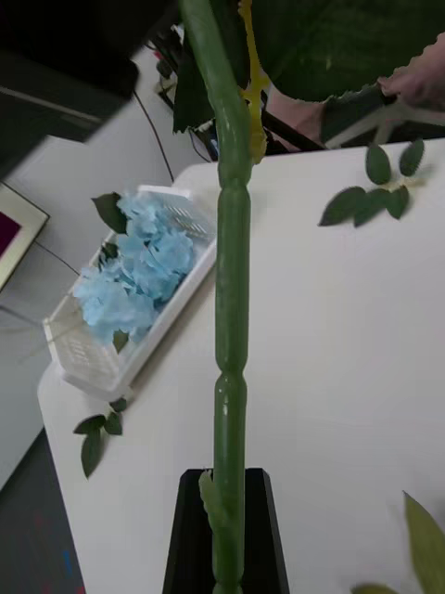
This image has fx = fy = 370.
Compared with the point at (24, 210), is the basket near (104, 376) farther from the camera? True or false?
false
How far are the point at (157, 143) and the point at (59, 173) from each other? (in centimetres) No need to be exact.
66 cm
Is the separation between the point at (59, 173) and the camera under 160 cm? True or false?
false
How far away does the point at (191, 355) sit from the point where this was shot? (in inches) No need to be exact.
22 in
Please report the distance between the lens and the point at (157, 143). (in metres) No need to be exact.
2.42 m
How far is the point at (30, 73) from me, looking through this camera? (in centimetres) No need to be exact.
8 cm
